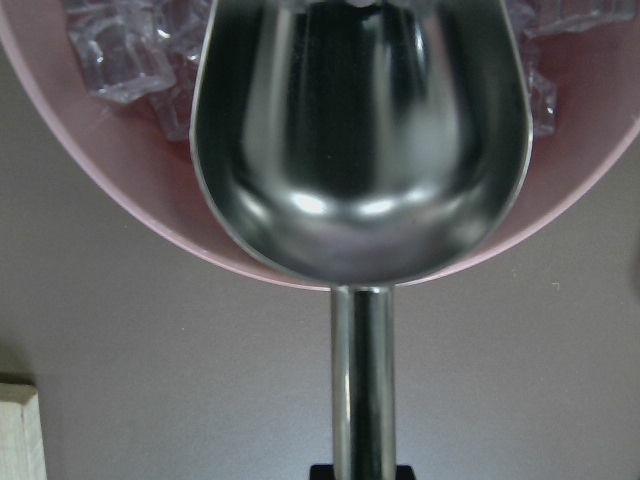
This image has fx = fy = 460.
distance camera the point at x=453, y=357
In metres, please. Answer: Around 0.279m
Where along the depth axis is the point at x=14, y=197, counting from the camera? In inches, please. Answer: Around 8.9in
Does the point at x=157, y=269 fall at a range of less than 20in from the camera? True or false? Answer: True
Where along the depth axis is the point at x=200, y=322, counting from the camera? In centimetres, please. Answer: Around 25.7cm
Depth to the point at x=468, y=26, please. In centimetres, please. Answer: Around 13.2cm
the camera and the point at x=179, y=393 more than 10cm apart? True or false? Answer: True
